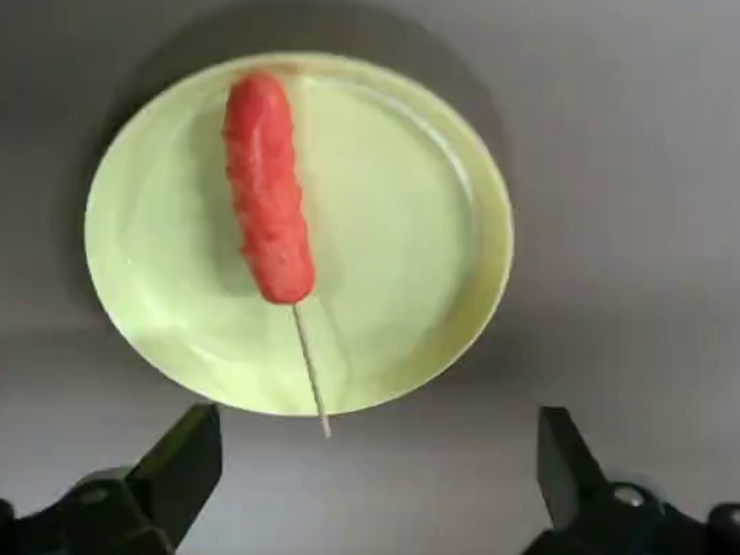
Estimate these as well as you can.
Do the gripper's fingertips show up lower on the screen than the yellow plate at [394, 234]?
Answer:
yes
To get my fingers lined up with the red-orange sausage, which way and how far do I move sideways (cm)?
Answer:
4.8 centimetres to the left
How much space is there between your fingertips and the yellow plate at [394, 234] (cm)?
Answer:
11.7 centimetres
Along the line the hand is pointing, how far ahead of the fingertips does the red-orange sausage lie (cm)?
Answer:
6.3 centimetres
